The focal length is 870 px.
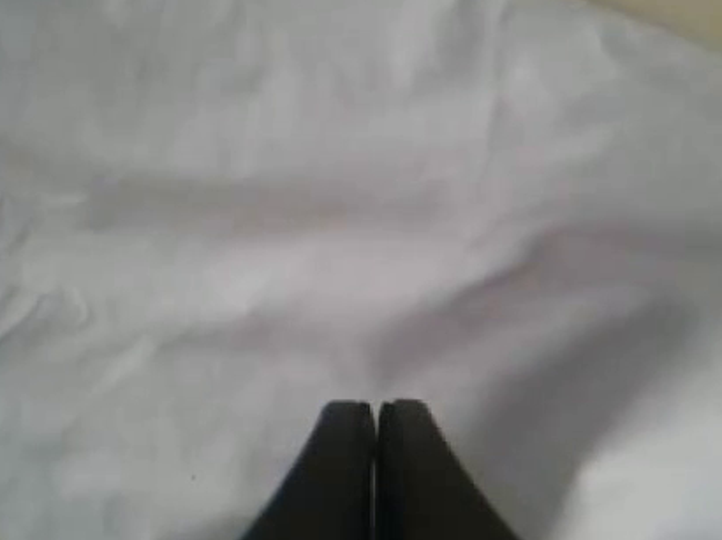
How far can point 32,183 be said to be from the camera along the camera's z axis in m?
0.305

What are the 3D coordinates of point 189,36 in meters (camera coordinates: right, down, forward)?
(-0.057, -0.078, 0.286)

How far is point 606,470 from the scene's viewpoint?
233mm

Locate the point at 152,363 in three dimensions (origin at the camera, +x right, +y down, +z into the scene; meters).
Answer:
(-0.067, 0.030, 0.284)

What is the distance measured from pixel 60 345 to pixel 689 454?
20.0 cm

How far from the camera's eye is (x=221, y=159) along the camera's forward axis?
279 millimetres

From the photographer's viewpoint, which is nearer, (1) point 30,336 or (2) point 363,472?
(2) point 363,472

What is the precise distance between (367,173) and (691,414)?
112mm

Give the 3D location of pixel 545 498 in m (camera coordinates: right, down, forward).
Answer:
(0.050, 0.062, 0.239)

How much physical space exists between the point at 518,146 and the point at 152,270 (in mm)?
125

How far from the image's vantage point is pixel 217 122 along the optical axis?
11.02 inches

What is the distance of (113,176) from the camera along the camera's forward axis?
29.3 centimetres

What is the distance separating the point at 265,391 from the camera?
269 mm

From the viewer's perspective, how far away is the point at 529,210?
24.4 cm

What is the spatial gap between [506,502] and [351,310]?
0.228 feet

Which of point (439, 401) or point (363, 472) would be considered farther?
point (439, 401)

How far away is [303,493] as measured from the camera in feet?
0.299

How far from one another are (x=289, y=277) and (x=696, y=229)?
118 millimetres

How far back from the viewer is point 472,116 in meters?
0.251

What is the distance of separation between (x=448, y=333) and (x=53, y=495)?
0.479ft
